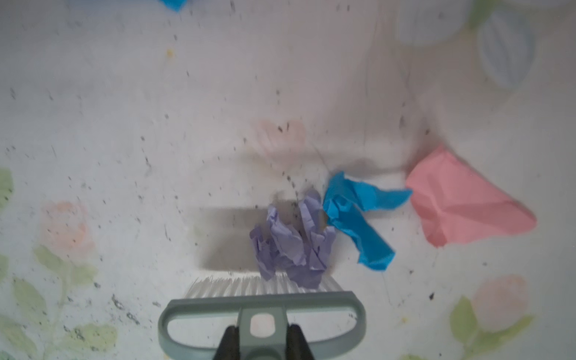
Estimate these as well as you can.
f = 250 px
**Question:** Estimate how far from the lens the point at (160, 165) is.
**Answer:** 168 mm.

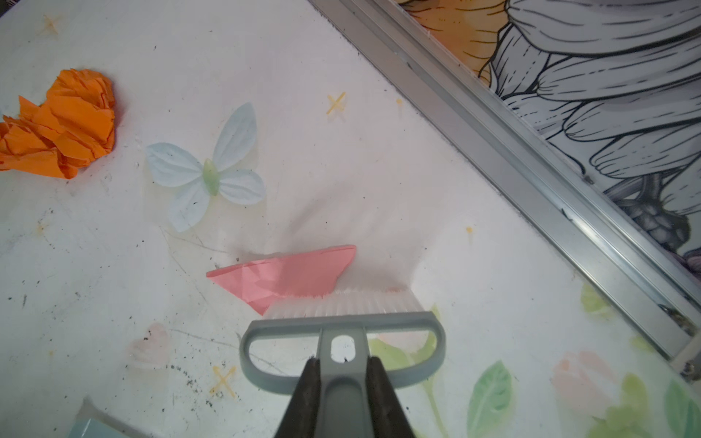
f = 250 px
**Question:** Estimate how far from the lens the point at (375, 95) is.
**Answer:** 212 mm.

